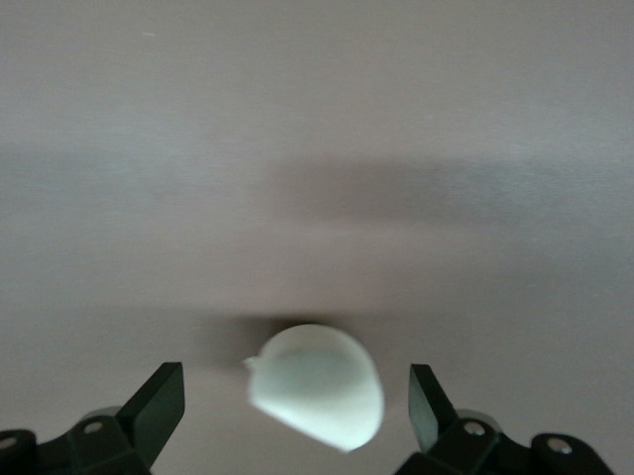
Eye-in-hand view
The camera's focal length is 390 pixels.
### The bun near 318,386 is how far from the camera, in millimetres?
Roughly 172 mm.

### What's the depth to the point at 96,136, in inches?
Roughly 7.2 in.

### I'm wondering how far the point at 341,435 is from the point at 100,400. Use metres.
Roughly 0.132 m.

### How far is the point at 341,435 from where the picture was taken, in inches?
Roughly 6.8 in.

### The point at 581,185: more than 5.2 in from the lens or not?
Yes.

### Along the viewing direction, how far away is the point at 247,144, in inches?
Roughly 7.3 in.

